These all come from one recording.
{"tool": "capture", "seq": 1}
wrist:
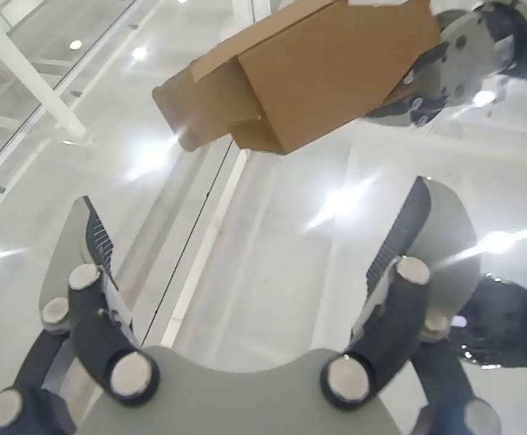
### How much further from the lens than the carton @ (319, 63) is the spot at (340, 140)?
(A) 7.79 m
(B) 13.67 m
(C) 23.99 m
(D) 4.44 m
D

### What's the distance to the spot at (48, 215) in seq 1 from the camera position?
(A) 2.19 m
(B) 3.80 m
B

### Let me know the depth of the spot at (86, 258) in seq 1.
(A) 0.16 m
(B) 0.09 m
B

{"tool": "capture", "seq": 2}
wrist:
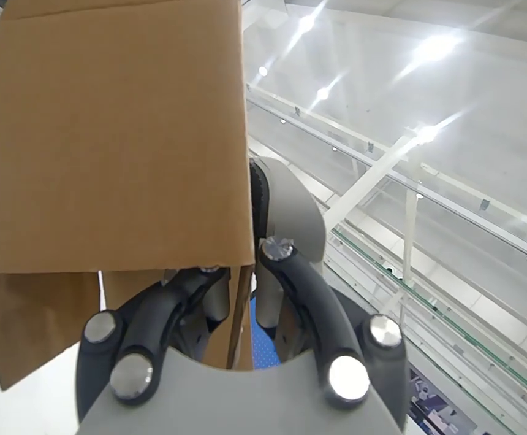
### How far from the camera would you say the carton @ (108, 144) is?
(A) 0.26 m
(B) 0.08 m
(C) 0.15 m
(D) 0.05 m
B

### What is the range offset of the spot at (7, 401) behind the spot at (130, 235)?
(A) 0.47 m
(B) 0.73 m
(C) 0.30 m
C

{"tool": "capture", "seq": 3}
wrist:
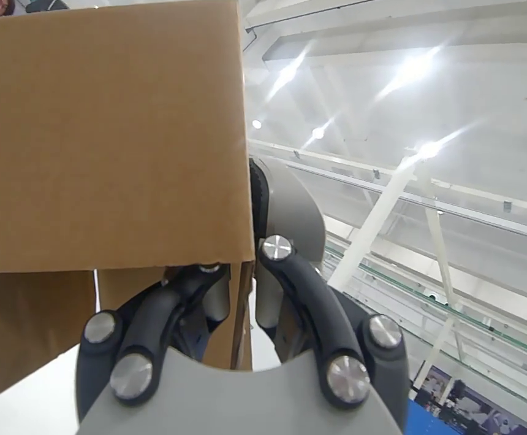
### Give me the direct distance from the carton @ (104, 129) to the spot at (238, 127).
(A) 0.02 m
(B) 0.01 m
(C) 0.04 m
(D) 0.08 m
C

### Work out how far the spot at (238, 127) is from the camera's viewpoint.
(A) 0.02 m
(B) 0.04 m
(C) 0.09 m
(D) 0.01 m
C

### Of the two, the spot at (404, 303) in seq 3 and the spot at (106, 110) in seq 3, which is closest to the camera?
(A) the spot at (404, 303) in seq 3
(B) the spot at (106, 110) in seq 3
B

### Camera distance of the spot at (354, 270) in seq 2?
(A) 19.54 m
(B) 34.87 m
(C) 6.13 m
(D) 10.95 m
C

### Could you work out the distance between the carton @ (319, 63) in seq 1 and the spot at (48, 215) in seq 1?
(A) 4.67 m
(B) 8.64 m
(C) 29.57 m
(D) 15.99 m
A

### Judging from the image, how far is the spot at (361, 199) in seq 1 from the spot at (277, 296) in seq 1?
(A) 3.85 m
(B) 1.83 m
B

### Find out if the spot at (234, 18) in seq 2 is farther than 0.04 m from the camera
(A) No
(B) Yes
B

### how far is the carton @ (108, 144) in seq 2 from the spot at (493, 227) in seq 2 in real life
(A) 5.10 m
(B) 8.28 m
A

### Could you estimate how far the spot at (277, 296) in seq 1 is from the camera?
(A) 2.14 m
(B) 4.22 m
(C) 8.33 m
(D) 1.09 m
B

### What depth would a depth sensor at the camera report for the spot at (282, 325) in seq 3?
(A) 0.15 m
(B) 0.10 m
B

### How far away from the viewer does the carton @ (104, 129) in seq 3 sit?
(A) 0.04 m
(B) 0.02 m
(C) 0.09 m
C

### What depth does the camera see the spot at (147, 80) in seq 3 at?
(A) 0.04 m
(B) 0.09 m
B

